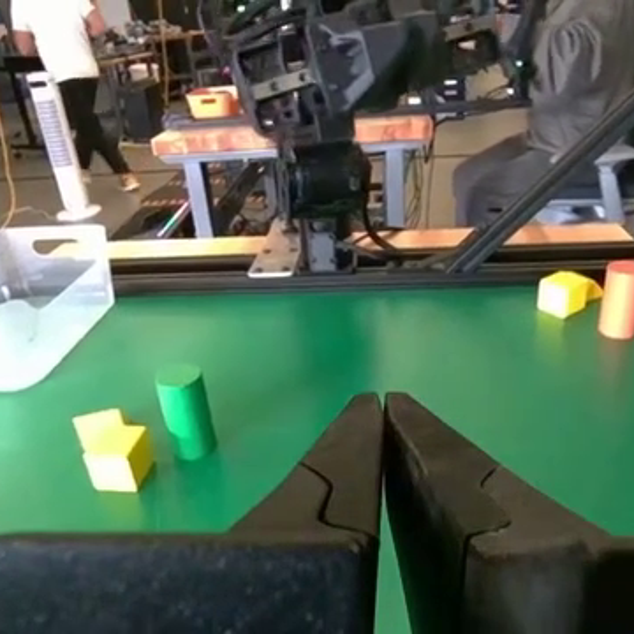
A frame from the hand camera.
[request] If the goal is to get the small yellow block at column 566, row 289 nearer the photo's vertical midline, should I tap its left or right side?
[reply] Right
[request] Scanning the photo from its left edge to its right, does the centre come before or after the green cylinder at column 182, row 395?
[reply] After
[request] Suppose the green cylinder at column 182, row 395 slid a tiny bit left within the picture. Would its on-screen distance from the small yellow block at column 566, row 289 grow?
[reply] Yes
